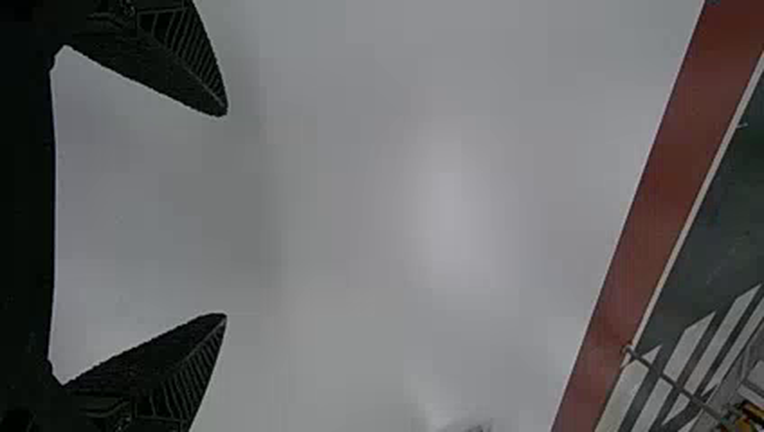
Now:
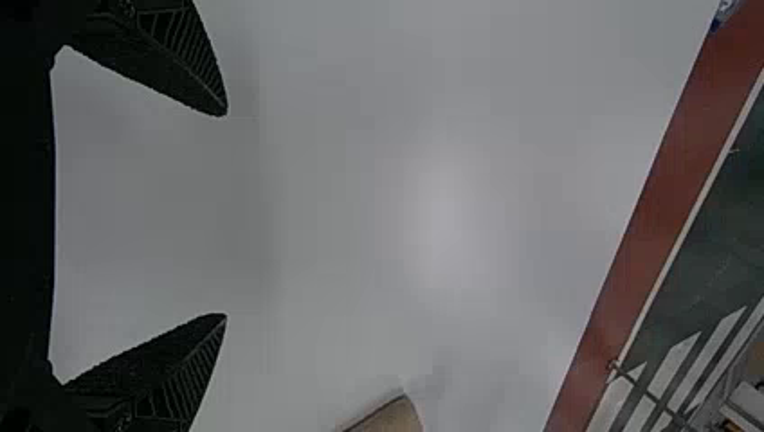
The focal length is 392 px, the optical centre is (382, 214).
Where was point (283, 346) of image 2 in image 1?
[277, 327]
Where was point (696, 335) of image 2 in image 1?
[710, 316]
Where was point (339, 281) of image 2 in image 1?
[332, 257]
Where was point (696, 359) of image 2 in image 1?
[711, 340]
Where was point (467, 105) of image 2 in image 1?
[457, 62]
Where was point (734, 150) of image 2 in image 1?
[742, 124]
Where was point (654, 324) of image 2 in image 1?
[667, 306]
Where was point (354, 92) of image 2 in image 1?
[333, 48]
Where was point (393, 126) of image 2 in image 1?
[378, 86]
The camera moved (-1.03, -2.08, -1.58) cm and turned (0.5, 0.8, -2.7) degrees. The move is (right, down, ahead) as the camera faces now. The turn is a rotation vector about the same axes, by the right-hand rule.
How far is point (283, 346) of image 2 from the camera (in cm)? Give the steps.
Match in image 1: (277, 327)
Lens distortion: small
Without the rotation = (277, 327) rotated by (-0.5, -0.8, 2.7) degrees = (266, 326)
Disparity in y = 326 - 346 = -20 px
Pixels from centre = 326 - 214 = 112 px
Depth = (focal length * move down - pixels from centre * move ahead) / disparity = (392 * (-2.08) - 112 * (-1.58)) / (-20) = (-815.36 - (-176.96)) / (-20) = -638.4 / (-20) = 31.9 cm
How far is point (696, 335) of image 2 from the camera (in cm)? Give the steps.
Match in image 1: (710, 316)
Lens distortion: small
Without the rotation = (710, 316) rotated by (-0.5, -0.8, 2.7) degrees = (696, 334)
Disparity in y = 334 - 335 = -1 px, too small to triangulate
Depth ~ 386.3 cm
